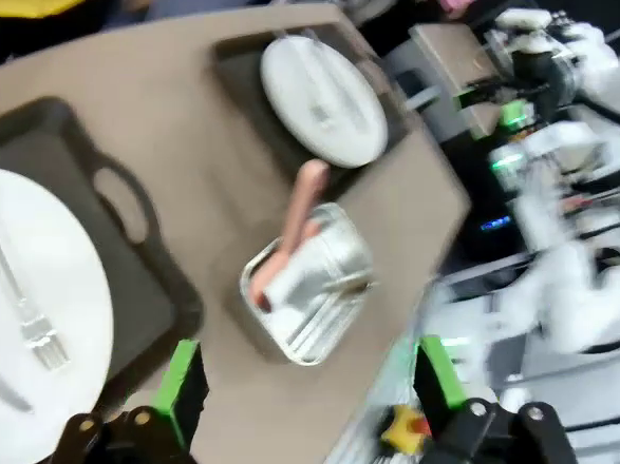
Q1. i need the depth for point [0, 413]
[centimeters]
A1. 20.7cm.

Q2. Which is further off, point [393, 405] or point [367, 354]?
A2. Point [393, 405].

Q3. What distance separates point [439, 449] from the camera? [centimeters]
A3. 7.9cm.

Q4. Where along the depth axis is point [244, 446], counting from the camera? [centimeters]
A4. 35.3cm.

